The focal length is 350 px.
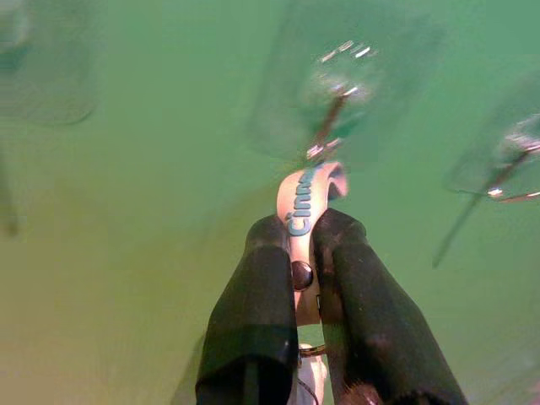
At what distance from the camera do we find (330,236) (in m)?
0.082

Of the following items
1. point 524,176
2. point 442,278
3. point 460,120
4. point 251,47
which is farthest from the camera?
point 442,278

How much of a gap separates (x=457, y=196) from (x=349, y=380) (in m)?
0.101

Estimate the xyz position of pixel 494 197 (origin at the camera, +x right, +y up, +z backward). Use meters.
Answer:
(0.091, 0.001, -0.140)

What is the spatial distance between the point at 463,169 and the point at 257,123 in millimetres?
81

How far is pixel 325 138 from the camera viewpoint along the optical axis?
104mm

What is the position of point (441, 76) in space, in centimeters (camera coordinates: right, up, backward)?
(5.0, 3.7, -10.2)

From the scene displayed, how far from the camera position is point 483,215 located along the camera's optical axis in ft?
0.481

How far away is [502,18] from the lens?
0.314 ft

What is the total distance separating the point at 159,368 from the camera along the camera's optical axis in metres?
0.177

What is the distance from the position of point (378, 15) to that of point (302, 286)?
7.3cm

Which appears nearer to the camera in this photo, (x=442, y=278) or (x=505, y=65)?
(x=505, y=65)

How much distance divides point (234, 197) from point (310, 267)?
0.037 metres

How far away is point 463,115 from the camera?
11.2 centimetres

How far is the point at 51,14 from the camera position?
0.076 metres

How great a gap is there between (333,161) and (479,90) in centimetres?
5.1

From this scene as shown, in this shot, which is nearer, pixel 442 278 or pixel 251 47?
pixel 251 47

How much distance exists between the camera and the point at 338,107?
0.332 ft

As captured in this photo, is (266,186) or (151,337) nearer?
(266,186)

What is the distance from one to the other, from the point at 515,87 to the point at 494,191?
4.6 cm

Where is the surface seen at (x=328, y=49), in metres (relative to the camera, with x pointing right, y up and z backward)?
(0.015, 0.041, -0.093)

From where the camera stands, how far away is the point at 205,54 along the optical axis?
87mm

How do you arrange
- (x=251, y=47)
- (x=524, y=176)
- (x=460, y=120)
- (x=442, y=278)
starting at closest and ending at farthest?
(x=251, y=47) < (x=460, y=120) < (x=524, y=176) < (x=442, y=278)
